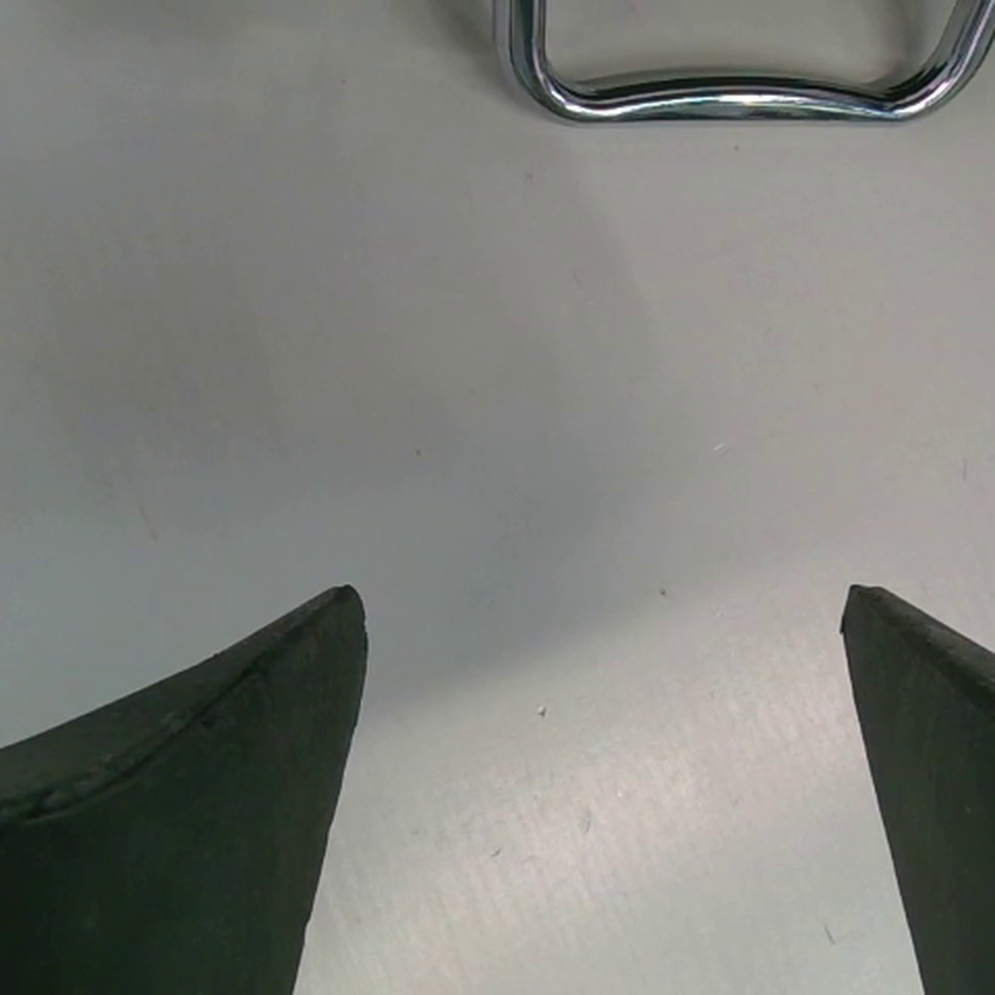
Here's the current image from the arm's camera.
Measured at the fingertips, my distance to the chrome handle seen at (631, 98) is 11.6 centimetres.
